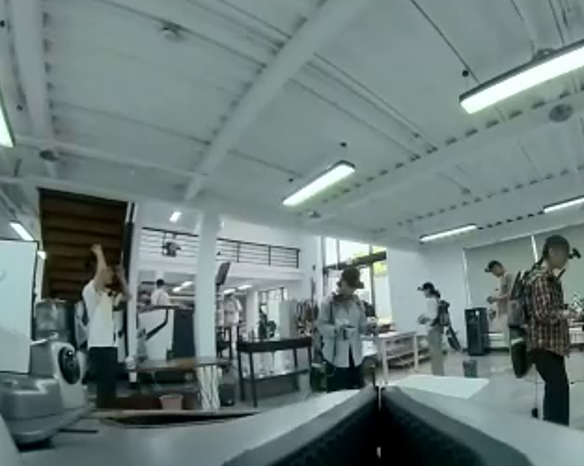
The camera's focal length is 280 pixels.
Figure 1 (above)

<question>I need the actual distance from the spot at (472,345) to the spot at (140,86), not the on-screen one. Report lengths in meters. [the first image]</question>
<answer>6.35</answer>
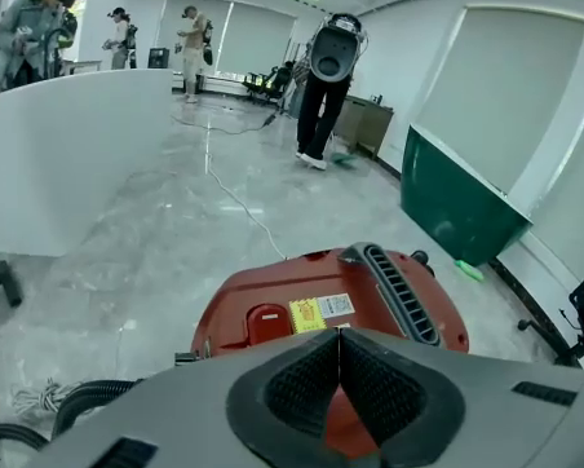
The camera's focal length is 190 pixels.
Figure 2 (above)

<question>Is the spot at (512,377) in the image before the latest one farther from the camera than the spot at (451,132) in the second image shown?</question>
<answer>yes</answer>
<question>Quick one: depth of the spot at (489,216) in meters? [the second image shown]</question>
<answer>0.81</answer>
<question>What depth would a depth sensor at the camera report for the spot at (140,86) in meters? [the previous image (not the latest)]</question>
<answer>2.27</answer>
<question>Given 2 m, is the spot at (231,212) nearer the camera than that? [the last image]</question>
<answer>yes</answer>
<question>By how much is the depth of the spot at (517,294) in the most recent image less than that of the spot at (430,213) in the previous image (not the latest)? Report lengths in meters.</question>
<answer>3.75</answer>
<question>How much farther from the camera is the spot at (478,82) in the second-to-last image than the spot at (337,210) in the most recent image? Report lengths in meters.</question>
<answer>0.58</answer>
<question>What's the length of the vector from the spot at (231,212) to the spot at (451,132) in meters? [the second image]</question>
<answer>2.37</answer>
